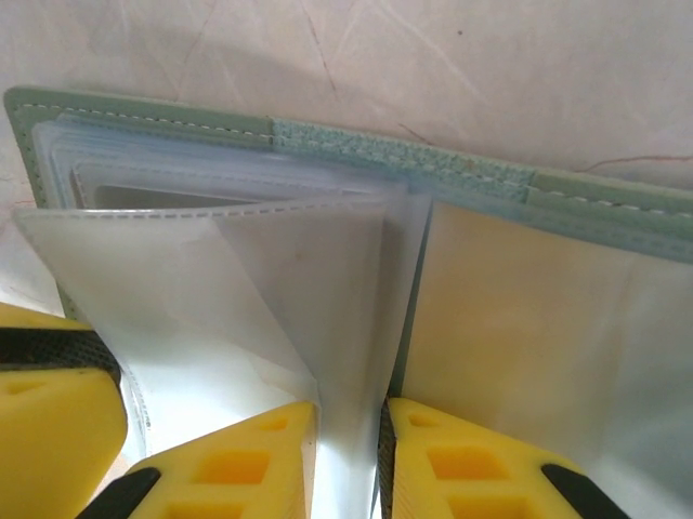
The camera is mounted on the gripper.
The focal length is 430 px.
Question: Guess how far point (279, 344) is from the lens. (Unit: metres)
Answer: 0.082 m

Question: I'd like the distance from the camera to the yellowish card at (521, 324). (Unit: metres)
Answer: 0.072 m

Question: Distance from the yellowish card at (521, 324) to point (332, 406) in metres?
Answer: 0.040 m

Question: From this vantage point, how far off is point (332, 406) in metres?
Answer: 0.086 m

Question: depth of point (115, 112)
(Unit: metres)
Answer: 0.083 m

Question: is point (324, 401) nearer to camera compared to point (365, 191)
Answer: no

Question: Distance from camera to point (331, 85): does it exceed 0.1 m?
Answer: no

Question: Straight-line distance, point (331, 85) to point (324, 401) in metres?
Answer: 0.060 m

